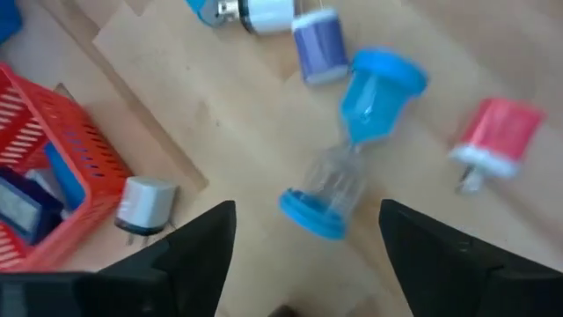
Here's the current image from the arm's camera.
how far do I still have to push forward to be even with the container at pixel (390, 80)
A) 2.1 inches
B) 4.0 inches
A)
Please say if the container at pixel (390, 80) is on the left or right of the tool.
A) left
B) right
B)
